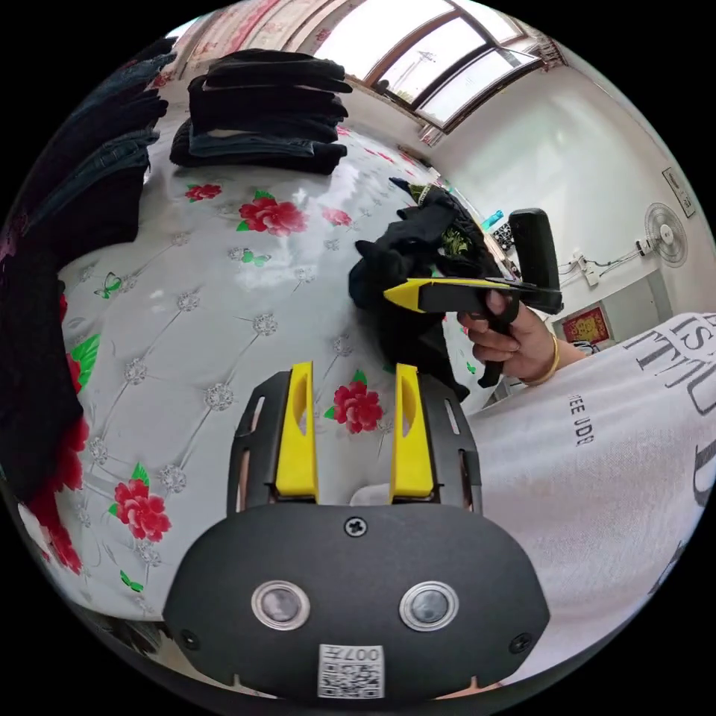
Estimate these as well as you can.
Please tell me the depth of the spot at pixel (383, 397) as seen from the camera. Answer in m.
0.397
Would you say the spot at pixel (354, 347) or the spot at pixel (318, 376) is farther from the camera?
spot at pixel (354, 347)
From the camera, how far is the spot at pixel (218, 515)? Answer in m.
0.198
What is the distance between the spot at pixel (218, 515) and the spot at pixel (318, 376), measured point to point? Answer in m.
0.264
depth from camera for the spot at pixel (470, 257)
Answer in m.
0.822
